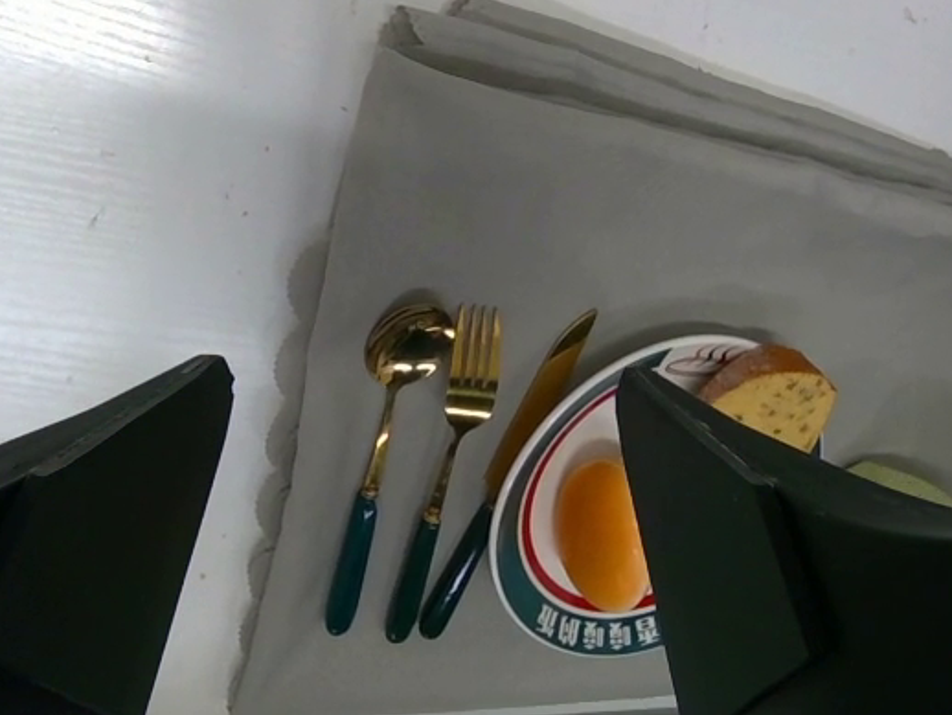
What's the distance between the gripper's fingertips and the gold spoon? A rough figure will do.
16 centimetres
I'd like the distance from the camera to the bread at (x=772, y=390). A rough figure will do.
35 centimetres
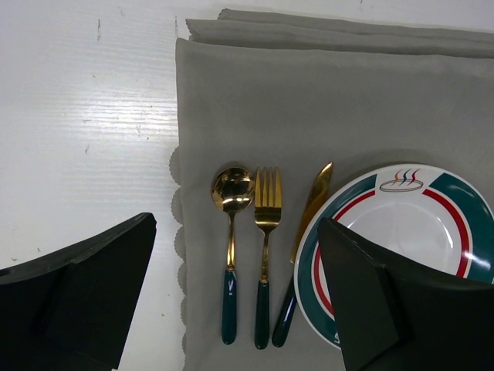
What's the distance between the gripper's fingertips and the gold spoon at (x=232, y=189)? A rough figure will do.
11 centimetres
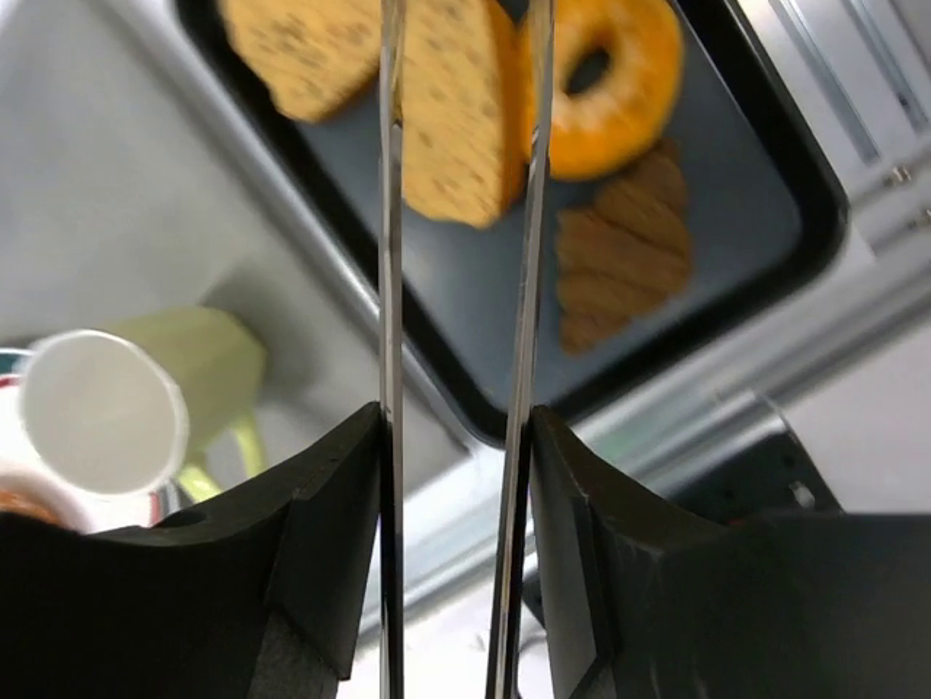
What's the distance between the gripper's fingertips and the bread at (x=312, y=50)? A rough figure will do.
25 centimetres
